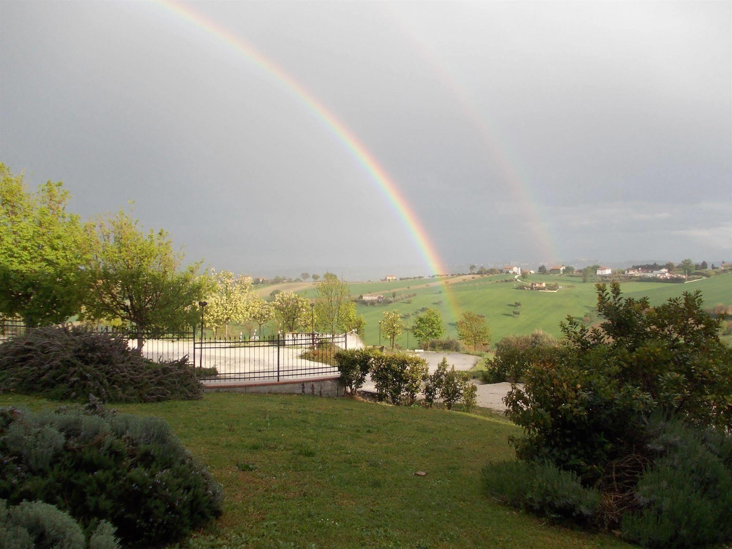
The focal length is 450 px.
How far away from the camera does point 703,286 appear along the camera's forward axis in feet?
157

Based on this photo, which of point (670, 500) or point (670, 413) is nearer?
point (670, 500)

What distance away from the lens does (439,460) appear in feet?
21.6

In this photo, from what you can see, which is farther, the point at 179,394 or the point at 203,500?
the point at 179,394

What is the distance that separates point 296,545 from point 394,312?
4609 centimetres

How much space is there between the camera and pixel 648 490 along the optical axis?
13.8 feet

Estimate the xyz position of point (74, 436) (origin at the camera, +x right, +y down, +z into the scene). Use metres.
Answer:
(-2.26, 1.26, 3.47)

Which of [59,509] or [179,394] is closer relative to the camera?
[59,509]

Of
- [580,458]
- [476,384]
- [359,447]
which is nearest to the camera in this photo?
[580,458]

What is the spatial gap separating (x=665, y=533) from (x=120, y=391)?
9679mm

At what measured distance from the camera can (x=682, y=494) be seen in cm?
401

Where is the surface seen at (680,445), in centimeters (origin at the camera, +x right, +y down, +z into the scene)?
(318, 173, 453)

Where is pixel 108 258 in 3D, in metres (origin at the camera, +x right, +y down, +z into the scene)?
(-12.52, -0.77, 21.75)

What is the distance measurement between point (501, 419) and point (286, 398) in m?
6.31

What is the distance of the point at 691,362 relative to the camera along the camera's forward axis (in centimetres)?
516

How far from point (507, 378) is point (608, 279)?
177ft

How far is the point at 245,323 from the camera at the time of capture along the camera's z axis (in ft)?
150

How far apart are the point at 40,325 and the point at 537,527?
887 inches

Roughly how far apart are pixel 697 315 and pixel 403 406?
910 cm

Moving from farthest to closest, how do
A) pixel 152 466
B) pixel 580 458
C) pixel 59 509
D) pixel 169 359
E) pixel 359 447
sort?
1. pixel 169 359
2. pixel 359 447
3. pixel 580 458
4. pixel 152 466
5. pixel 59 509

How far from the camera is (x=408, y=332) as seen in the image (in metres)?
59.1

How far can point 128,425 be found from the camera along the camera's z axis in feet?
12.7

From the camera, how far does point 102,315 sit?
72.0ft
